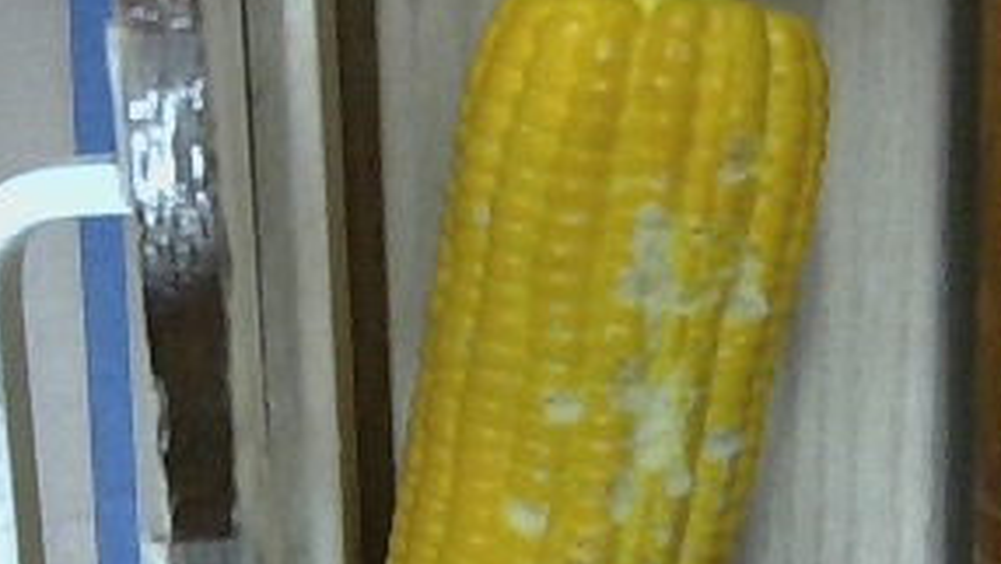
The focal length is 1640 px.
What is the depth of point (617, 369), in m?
0.208
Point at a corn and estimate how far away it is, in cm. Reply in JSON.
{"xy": [645, 110], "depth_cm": 20.0}
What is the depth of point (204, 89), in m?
0.178
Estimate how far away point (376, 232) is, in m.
0.240
